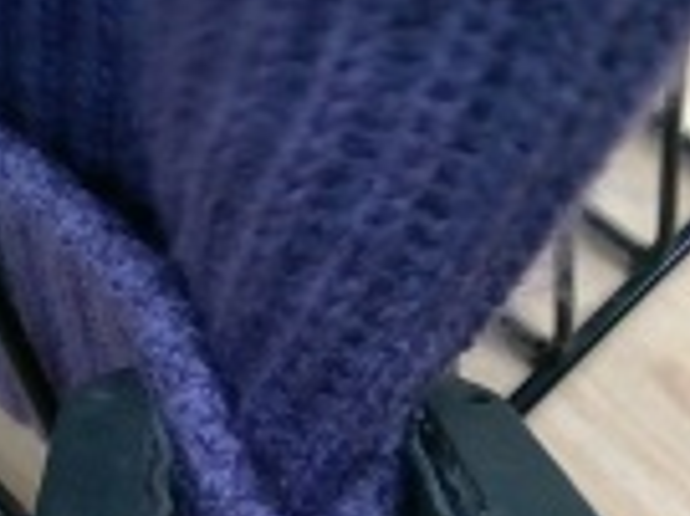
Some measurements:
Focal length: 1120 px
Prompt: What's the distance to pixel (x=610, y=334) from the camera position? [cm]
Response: 22 cm

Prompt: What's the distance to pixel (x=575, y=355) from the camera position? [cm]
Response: 21 cm

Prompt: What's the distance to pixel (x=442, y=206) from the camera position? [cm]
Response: 7 cm

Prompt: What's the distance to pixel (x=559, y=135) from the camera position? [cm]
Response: 7 cm

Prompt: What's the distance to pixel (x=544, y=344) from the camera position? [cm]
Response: 21 cm

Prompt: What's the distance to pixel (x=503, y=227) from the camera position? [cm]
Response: 7 cm

